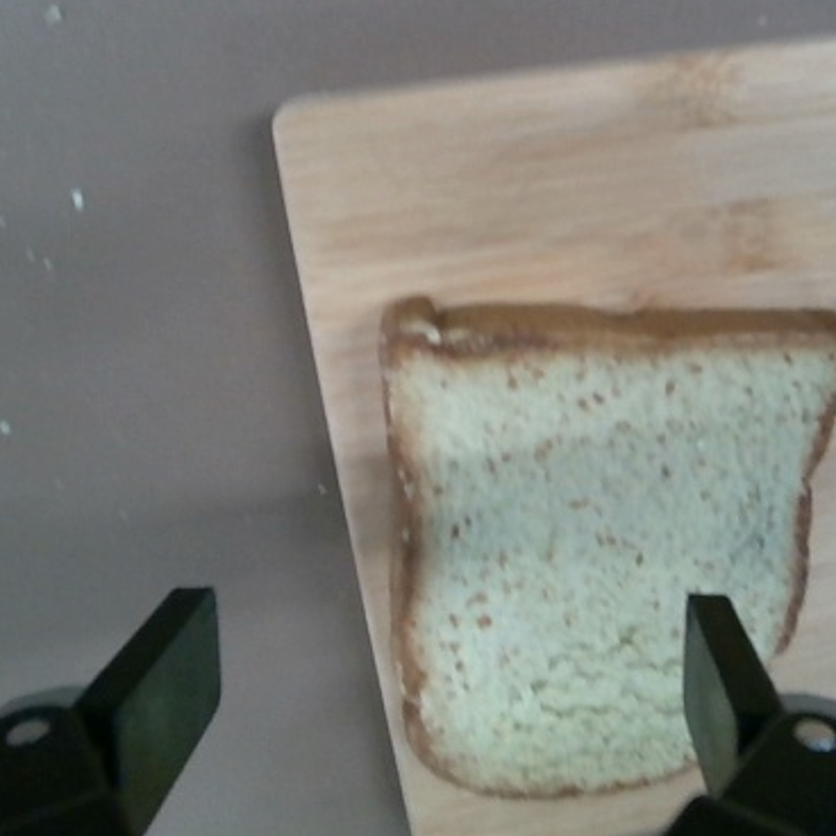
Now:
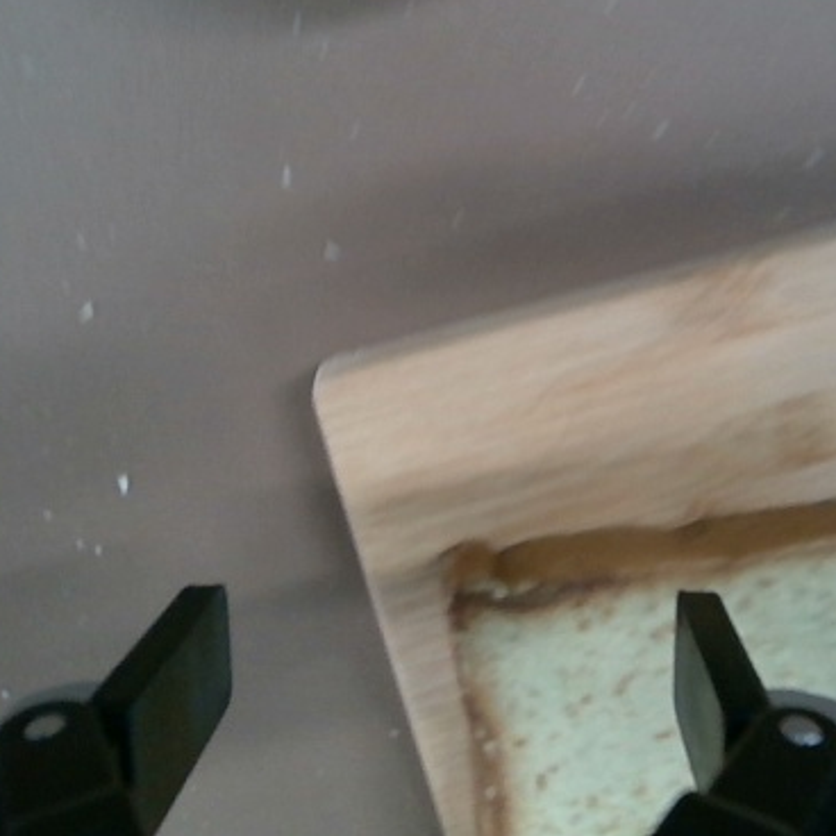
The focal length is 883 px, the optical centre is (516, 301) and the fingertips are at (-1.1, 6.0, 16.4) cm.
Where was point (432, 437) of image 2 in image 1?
[386, 184]
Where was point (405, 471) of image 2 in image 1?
[356, 215]
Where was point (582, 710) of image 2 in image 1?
[502, 468]
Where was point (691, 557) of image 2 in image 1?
[624, 332]
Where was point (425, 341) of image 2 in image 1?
[390, 90]
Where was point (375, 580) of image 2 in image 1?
[317, 322]
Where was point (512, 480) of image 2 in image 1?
[461, 240]
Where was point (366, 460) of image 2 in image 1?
[319, 197]
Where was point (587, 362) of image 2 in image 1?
[547, 131]
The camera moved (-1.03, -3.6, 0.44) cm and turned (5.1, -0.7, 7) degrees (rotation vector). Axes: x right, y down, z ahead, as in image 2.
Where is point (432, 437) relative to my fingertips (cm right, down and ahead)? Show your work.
Match in image 1: (386, 184)
Lens distortion: small
With the camera's turn undone = (386, 184) rotated by (-5.1, 0.7, -7) degrees = (389, 279)
Parallax in y = 279 - 437 = -158 px
Pixels from centre = 279 - 301 = -22 px
Depth = (focal length * move down - pixels from centre * move ahead) / parallax = (883 * (-3.6) - (-22) * 0.44) / (-158) = (-3178.8 - (-9.68)) / (-158) = -3169.12 / (-158) = 20.1 cm
Right of the camera = (x - centre x) * depth / focal length = (432 - 516) * 20.1 / 883 = -1.9 cm
Down from the camera = (y - centre y) * depth / focal length = (437 - 301) * 20.1 / 883 = 3.1 cm
From the fingertips = (right, down, depth) - fingertips = (-1.9, 3.1, 20.1) - (-1.1, 6.0, 16.4) = (-0.8, -2.9, 3.7) cm
If I closed now, would that point be between the fingertips? no
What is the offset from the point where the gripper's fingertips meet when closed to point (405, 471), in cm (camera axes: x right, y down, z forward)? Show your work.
Match in image 1: (356, 215)
Lens distortion: small
With the camera's turn undone = (356, 215) rotated by (-5.1, 0.7, -7) degrees = (363, 313)
Parallax in y = 313 - 471 = -158 px
Pixels from centre = 313 - 301 = 12 px
Depth = (focal length * move down - pixels from centre * move ahead) / parallax = (883 * (-3.6) - 12 * 0.44) / (-158) = (-3178.8 - 5.28) / (-158) = -3184.08 / (-158) = 20.2 cm
Right of the camera = (x - centre x) * depth / focal length = (405 - 516) * 20.2 / 883 = -2.5 cm
Down from the camera = (y - centre y) * depth / focal length = (471 - 301) * 20.2 / 883 = 3.9 cm
From the fingertips = (right, down, depth) - fingertips = (-2.5, 3.9, 20.2) - (-1.1, 6.0, 16.4) = (-1.4, -2.1, 3.8) cm
If I closed now, would that point be between the fingertips? no
